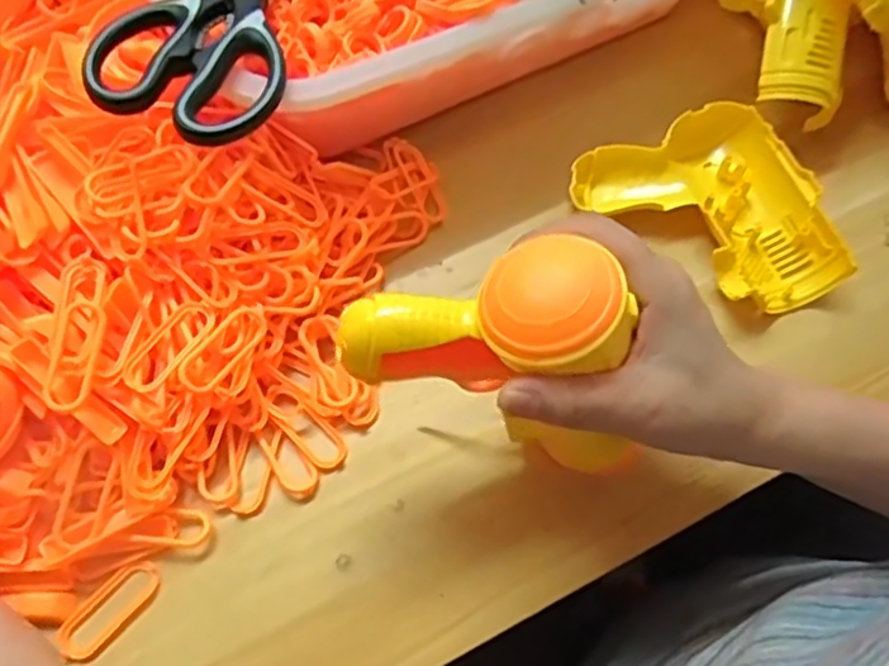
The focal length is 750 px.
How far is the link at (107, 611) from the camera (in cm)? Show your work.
Endpoints: (155, 564), (63, 657)
Actual size ≈ 6.3 cm
Size in the image = sqrt((155 - 63)^2 + (657 - 564)^2) = 131 px
Depth = focal length * actual size / size in the image = 750 * 6.3 / 131 = 36.1 cm
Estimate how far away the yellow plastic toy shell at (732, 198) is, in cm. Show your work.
Endpoints: (600, 146), (838, 286)
Actual size ≈ 16.1 cm
Size in the image = sqrt((838 - 600)^2 + (286 - 146)^2) = 276 px
Depth = focal length * actual size / size in the image = 750 * 16.1 / 276 = 43.8 cm
